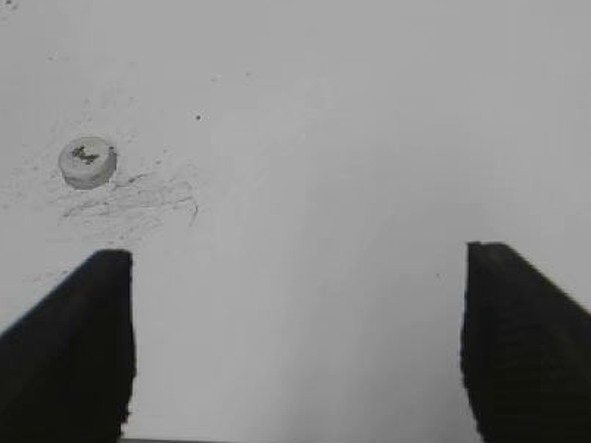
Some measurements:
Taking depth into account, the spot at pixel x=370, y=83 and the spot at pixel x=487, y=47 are 0.081 m apart.
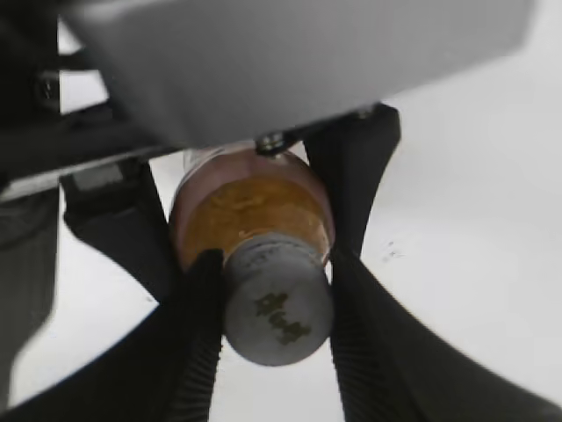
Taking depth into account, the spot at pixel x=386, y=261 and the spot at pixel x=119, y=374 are 0.311 m apart.
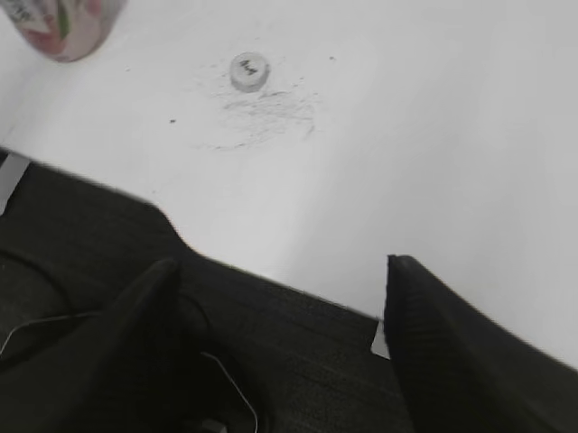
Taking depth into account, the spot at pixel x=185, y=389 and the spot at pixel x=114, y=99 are 0.820 m apart.
